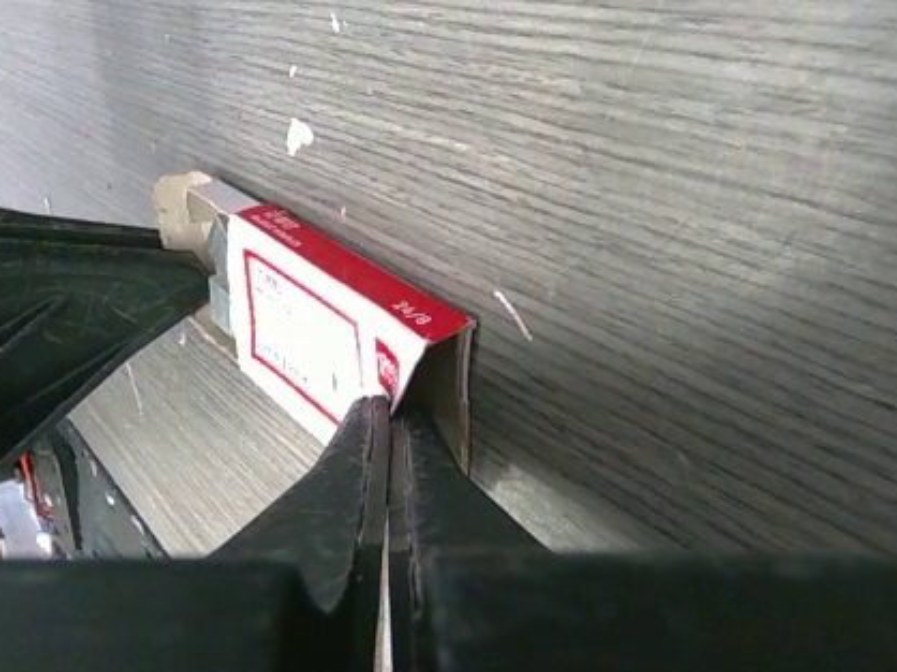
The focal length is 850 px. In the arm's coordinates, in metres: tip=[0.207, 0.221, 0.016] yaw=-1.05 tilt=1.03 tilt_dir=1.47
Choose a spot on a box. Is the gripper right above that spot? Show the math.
Box: at (325, 329)
Spot straight below the gripper: (432, 405)
Offset right in the image ~ -0.019 m
Offset up in the image ~ 0.012 m
Image right, in the arm's axes = (cos(yaw), sin(yaw)) = (cos(-1.05), sin(-1.05)) = (0.498, -0.867)
Image up, in the arm's axes = (-sin(yaw), cos(yaw)) = (0.867, 0.498)
Move = offset right * image right + offset up * image up = -0.019 * (0.498, -0.867) + 0.012 * (0.867, 0.498) = (0.001, 0.022) m
New position = tip + move = (0.207, 0.221) + (0.001, 0.022) = (0.208, 0.243) m
Distance to move = sqrt(0.001**2 + 0.022**2) = 0.022 m
Lined up (within 0.02 m)? 0.022 >= 0.02, so no
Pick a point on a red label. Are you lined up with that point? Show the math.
Red label: at (430, 318)
Spot straight below the gripper: (432, 405)
Offset right in the image ~ 0.008 m
Offset up in the image ~ 0.020 m
Image right, in the arm's axes = (cos(yaw), sin(yaw)) = (cos(-1.05), sin(-1.05)) = (0.498, -0.867)
Image up, in the arm's axes = (-sin(yaw), cos(yaw)) = (0.867, 0.498)
Move = offset right * image right + offset up * image up = 0.008 * (0.498, -0.867) + 0.020 * (0.867, 0.498) = (0.021, 0.003) m
New position = tip + move = (0.207, 0.221) + (0.021, 0.003) = (0.228, 0.224) m
Distance to move = sqrt(0.021**2 + 0.003**2) = 0.021 m
Lined up (within 0.02 m)? 0.021 >= 0.02, so no
